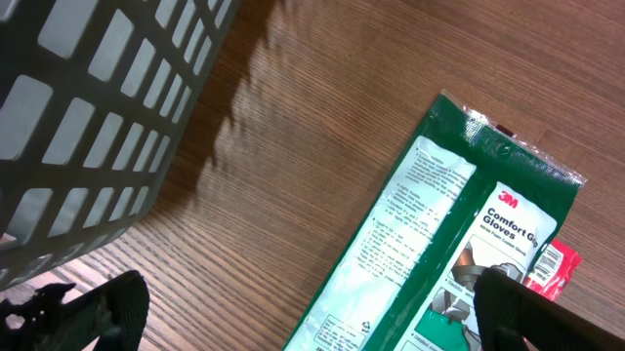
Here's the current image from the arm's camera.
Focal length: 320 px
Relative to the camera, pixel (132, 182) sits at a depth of 7.5 inches.
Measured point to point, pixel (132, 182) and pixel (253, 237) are 4.0 inches apart.
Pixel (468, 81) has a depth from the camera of 10.6 inches.
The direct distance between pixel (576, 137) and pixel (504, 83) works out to 3.0 inches.
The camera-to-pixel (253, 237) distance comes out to 10.2 inches.
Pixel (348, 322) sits 9.3 inches from the camera.
